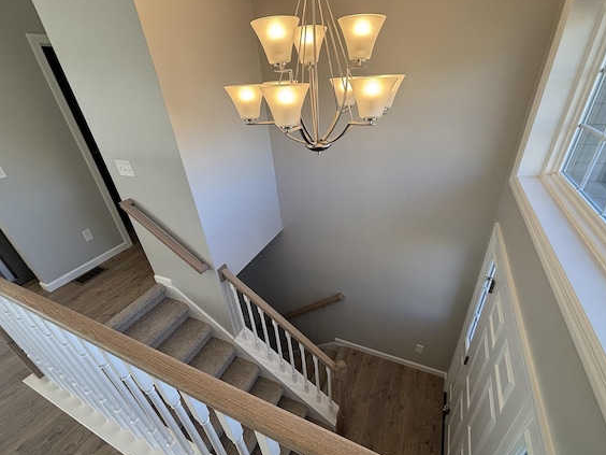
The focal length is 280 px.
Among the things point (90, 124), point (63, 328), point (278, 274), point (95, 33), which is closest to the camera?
point (63, 328)

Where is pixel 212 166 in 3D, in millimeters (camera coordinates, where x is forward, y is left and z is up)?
(2085, 656, 441)

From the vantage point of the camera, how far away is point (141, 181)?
6.86 ft

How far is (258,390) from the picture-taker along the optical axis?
2.53 meters

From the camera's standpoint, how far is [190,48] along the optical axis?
5.91 feet

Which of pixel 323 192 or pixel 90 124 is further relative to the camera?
pixel 323 192

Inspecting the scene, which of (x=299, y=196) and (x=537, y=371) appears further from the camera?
(x=299, y=196)

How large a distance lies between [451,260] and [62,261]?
12.5 ft

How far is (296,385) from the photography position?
2.62 meters

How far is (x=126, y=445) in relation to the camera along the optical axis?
130 centimetres

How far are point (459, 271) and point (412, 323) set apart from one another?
0.83m

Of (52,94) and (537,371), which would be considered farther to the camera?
(52,94)

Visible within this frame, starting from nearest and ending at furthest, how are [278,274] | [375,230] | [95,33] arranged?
[95,33]
[375,230]
[278,274]

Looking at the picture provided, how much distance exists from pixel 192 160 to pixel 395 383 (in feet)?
10.1

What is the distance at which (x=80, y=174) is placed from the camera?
2.98 metres

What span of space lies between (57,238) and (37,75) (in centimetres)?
147

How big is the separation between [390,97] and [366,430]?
9.67 ft

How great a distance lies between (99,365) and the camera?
106 centimetres

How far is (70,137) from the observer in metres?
2.87

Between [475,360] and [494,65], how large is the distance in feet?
6.32

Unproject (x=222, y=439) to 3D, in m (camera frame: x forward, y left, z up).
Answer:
(2.18, 0.62, -1.65)

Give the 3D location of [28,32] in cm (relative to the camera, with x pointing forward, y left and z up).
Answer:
(247, 229, 162)

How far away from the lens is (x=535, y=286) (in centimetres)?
111
